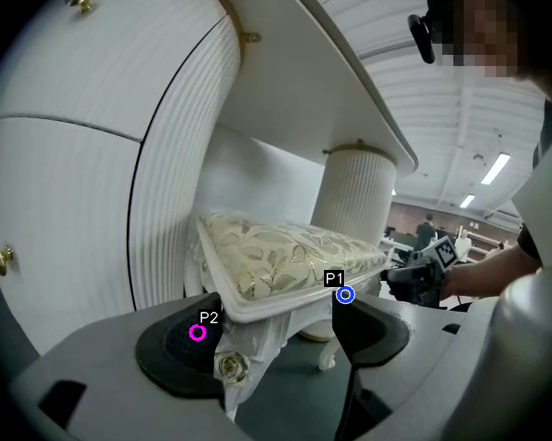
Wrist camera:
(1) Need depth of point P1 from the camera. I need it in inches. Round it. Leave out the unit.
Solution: 3
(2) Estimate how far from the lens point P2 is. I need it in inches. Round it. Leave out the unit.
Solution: 2
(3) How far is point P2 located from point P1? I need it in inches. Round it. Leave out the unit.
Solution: 3
